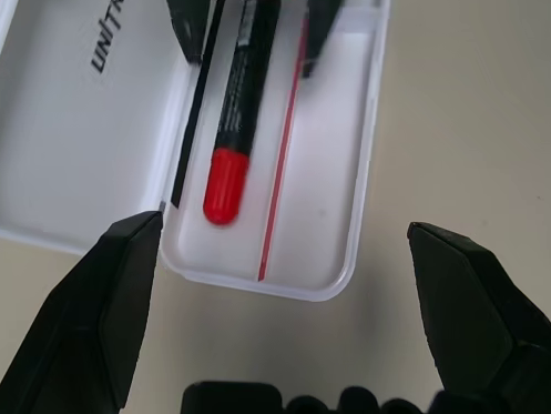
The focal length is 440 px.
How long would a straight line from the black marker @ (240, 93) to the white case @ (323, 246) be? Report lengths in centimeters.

~8.2 cm

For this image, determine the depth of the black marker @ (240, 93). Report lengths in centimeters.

~20.9 cm

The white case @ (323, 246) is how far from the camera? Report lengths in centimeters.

~19.5 cm

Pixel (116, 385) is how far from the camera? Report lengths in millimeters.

~86 mm

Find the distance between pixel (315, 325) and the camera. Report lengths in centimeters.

~18.7 cm

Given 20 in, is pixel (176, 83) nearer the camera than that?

yes

